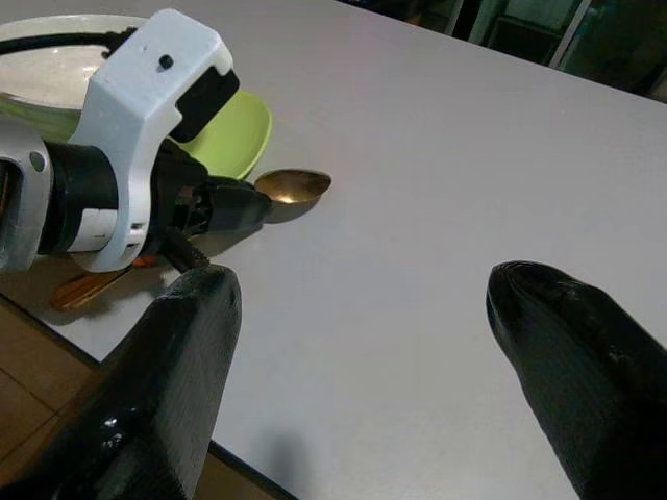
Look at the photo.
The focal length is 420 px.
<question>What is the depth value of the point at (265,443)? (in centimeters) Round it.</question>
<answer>19 cm</answer>
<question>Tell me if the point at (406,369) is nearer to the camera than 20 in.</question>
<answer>Yes</answer>
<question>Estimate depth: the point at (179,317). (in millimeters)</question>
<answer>73 mm</answer>
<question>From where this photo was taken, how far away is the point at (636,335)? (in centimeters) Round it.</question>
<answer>7 cm</answer>
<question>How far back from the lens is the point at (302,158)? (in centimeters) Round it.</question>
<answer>35 cm</answer>
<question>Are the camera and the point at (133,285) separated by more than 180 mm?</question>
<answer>Yes</answer>
